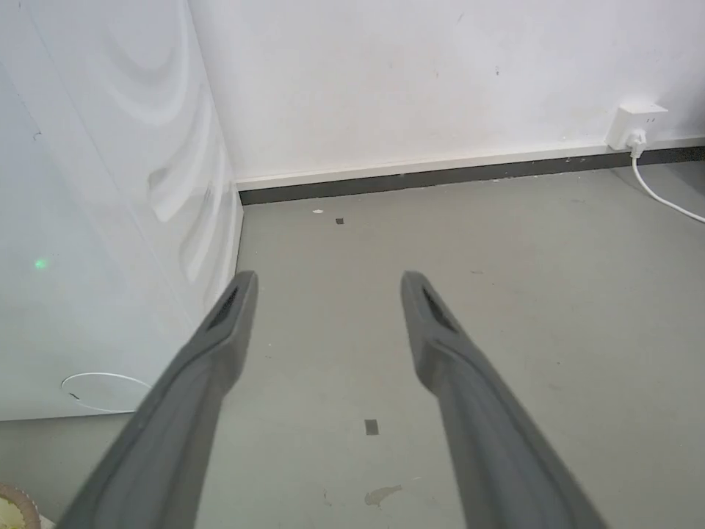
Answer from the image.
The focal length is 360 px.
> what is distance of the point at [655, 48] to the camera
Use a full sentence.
The point at [655, 48] has a depth from the camera of 74.4 centimeters.
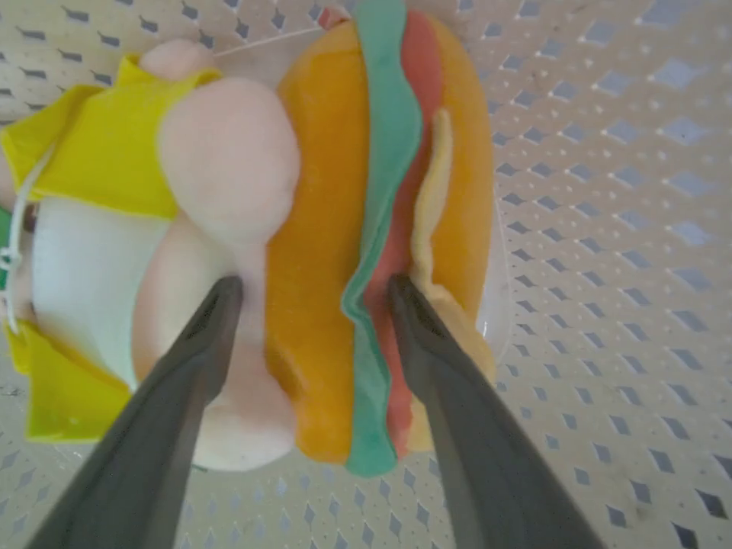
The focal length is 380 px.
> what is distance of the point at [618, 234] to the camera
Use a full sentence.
The point at [618, 234] has a depth from the camera of 11.4 centimeters.
